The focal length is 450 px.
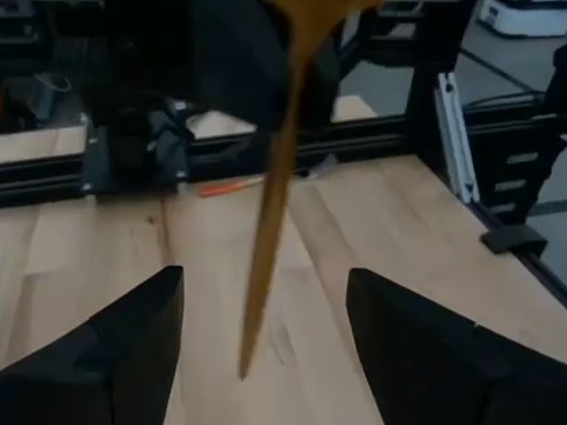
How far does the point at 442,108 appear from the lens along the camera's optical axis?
536 mm

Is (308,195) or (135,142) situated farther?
(308,195)

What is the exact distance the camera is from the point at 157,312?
7.7 cm

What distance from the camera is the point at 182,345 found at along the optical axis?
355mm

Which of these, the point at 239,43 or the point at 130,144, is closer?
the point at 239,43

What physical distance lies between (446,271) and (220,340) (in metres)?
0.222

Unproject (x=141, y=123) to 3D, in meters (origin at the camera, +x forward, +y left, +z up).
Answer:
(0.482, 0.158, 0.099)

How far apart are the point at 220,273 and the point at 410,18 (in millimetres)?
297

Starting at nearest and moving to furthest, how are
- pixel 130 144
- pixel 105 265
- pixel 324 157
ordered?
1. pixel 105 265
2. pixel 130 144
3. pixel 324 157

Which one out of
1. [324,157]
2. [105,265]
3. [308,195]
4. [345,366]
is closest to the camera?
[345,366]

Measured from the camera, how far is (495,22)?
3.435 m

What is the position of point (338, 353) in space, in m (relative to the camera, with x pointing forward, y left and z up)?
(0.359, -0.043, -0.112)

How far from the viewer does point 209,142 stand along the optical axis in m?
0.567

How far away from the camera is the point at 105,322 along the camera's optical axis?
71 mm

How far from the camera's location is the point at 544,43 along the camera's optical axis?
337.4 centimetres

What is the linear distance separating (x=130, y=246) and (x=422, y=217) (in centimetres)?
31.2

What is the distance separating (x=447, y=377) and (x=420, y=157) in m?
0.549

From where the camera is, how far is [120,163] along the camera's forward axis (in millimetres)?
496

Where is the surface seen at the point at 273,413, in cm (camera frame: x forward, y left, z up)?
(31.7, 0.7, -14.3)

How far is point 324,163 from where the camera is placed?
0.563 metres

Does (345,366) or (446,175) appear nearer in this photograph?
(345,366)

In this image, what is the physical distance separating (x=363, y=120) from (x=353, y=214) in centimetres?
18.5

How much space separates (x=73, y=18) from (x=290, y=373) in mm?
287
